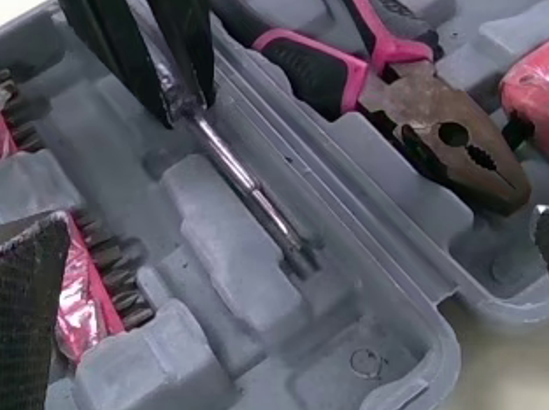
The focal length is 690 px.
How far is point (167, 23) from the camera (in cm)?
20.0
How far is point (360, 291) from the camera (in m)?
0.182
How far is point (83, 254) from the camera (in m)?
0.197
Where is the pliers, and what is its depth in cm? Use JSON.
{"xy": [435, 123], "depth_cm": 20.2}
